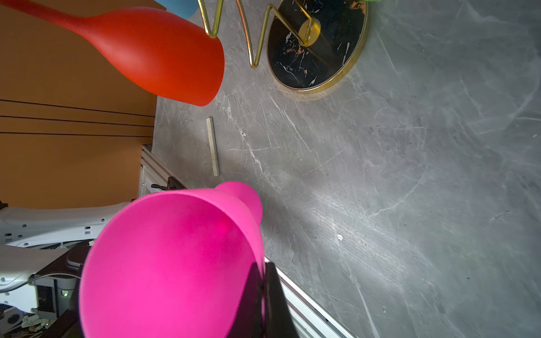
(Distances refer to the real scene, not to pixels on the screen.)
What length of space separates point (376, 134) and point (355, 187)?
2.94 inches

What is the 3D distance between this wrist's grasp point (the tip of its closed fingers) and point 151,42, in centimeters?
19.6

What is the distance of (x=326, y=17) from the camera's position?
26.4 cm

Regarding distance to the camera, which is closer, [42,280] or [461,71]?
[461,71]

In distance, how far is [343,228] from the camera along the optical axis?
0.292 meters

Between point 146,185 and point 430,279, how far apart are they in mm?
803

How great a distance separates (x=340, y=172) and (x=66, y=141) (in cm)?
73.1

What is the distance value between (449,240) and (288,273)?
0.799 feet

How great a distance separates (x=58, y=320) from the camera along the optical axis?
19.6 centimetres

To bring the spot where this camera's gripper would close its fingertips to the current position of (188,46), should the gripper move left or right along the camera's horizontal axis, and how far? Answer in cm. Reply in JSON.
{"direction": "left", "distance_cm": 7.5}

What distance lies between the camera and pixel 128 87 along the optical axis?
0.600 metres

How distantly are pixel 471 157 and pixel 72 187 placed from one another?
3.001 feet

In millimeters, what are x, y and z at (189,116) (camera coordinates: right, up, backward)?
(-201, 121, -510)

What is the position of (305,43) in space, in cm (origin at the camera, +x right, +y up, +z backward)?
(6.0, 16.9, -28.2)

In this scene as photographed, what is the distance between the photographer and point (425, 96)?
224mm

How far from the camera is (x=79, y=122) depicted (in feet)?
1.796

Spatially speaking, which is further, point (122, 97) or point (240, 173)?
point (122, 97)

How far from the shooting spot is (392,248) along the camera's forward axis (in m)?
0.255

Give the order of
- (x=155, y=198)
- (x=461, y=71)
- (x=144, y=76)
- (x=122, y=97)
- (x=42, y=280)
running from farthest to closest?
(x=122, y=97) → (x=42, y=280) → (x=461, y=71) → (x=144, y=76) → (x=155, y=198)

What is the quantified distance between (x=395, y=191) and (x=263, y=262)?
9.20 inches

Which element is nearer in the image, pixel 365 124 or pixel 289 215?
pixel 365 124

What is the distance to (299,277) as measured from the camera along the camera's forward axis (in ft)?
1.130

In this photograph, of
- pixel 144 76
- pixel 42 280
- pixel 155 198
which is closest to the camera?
pixel 155 198

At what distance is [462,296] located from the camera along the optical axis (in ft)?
0.714

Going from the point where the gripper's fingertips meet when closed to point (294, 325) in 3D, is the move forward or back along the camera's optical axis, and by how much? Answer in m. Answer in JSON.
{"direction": "back", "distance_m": 0.035}

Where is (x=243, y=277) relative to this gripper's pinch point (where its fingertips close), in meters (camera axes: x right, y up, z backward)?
(-0.016, -0.022, -0.037)

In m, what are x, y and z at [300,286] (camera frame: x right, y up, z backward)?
(0.065, -0.207, -0.345)
